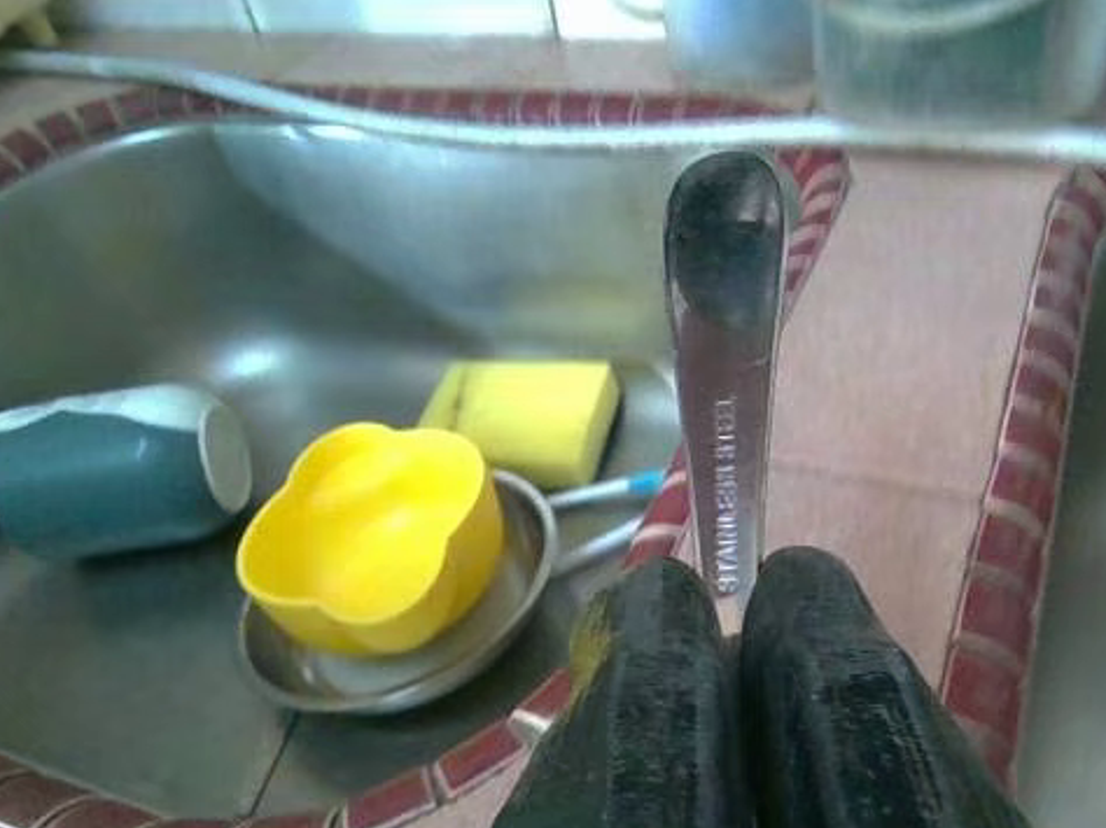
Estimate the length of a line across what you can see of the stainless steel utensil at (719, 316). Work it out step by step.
Real span ≈ 4.4 cm
Opposite edges: (697, 546), (735, 152)
Apparent span = sqrt((735 - 697)^2 + (546 - 152)^2) = 396 px
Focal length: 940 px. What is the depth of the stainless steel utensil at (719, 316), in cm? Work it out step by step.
Distance from the camera = focal length * real span / apparent span = 940 * 4.4 / 396 = 10.4 cm
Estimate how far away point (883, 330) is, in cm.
26.5
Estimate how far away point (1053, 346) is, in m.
0.25
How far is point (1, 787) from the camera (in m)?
0.20
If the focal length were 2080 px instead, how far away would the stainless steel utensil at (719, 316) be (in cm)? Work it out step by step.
Distance from the camera = focal length * real span / apparent span = 2080 * 4.4 / 396 = 23.1 cm
